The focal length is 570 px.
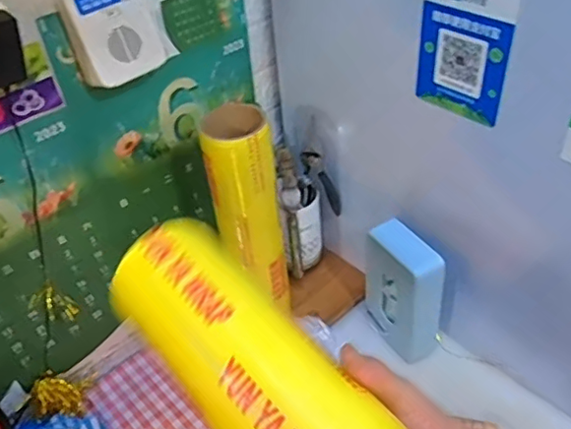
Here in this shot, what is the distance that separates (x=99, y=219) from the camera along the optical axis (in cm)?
82.3

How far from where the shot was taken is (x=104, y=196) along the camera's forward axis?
0.815 metres

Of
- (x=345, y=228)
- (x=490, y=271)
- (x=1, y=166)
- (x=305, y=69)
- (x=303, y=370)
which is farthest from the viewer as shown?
(x=345, y=228)

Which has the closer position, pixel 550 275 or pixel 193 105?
pixel 550 275

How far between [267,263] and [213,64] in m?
0.303

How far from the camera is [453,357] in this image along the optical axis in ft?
2.798

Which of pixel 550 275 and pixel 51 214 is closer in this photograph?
pixel 550 275

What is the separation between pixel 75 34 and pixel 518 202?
547 mm

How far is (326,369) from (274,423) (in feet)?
0.156

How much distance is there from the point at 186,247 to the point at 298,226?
510 millimetres

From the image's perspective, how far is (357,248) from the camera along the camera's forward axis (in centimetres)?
95.9

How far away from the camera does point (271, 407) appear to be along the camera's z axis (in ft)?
1.075

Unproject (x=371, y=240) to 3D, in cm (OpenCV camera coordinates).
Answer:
(12.2, 3.7, 80.0)

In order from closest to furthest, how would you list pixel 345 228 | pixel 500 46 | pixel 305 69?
1. pixel 500 46
2. pixel 305 69
3. pixel 345 228

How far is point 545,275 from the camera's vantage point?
0.698 metres

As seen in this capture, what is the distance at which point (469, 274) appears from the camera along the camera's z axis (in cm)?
78.5

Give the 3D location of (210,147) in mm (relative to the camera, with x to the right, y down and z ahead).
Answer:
(-94, -84, 707)

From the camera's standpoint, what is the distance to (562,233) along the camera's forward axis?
64.7 centimetres

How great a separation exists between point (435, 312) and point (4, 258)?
586 millimetres

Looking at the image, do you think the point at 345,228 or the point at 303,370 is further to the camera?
the point at 345,228

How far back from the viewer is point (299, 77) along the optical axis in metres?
0.858

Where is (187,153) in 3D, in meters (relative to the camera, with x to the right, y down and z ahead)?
(-0.150, -0.094, 0.869)

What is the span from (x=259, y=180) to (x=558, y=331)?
43.0 centimetres
